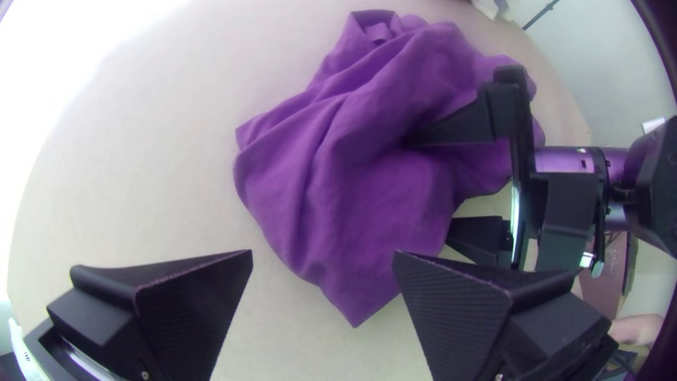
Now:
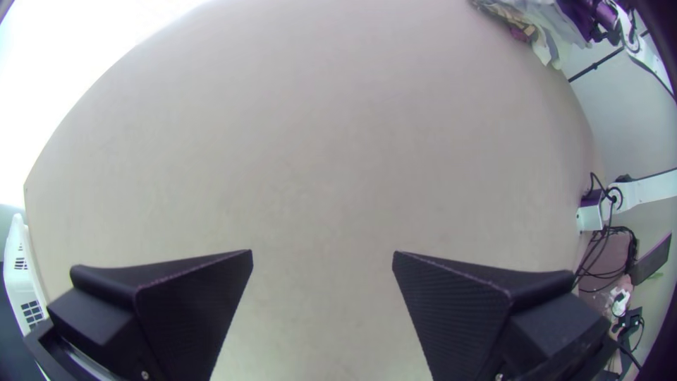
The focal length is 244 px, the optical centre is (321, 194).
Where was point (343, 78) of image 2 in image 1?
[204, 140]
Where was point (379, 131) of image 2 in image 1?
hidden
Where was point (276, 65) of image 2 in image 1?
[137, 146]
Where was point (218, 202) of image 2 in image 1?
hidden
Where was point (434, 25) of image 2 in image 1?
[326, 14]
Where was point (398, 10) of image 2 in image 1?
[275, 11]
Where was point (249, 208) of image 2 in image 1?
hidden
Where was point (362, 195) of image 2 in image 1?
[253, 283]
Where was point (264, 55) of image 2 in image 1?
[127, 137]
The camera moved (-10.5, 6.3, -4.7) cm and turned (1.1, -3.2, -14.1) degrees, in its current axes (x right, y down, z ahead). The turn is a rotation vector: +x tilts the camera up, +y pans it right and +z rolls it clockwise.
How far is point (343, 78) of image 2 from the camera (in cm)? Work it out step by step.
Match in image 1: (204, 140)
Lens distortion: too large to triangulate
Depth: about 25.5 cm
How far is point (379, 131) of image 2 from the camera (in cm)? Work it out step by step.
Match in image 1: hidden, so can't triangulate
Depth: about 25.0 cm
